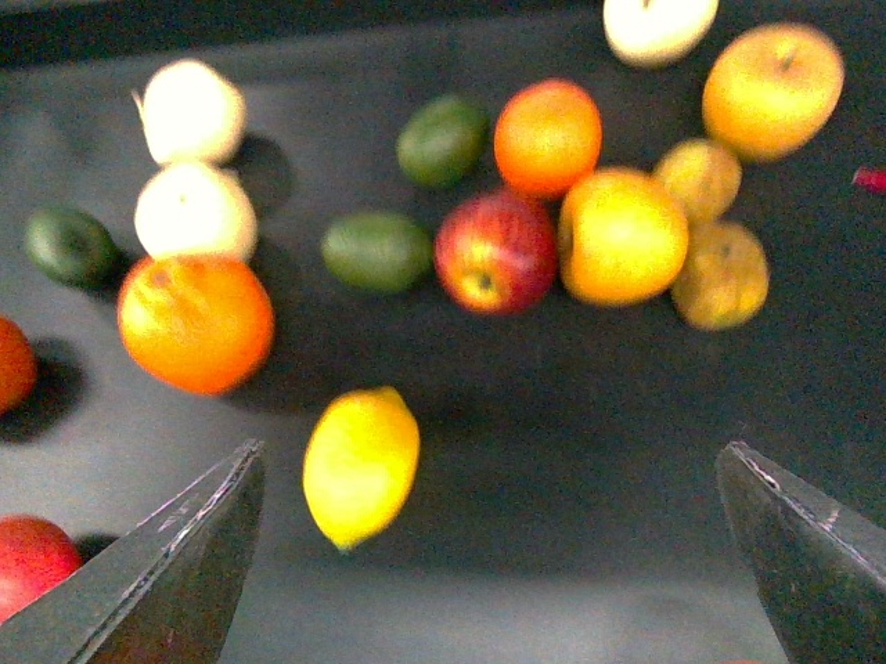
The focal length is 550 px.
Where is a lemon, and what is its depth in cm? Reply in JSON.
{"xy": [362, 464], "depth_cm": 30.2}
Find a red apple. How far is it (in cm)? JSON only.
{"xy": [497, 249], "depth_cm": 34.6}
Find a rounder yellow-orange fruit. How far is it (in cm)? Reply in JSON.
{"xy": [622, 235], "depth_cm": 33.7}
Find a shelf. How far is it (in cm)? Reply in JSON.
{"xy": [582, 458], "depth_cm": 34.5}
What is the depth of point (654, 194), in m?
0.347
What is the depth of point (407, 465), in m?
0.312
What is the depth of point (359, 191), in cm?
46.7
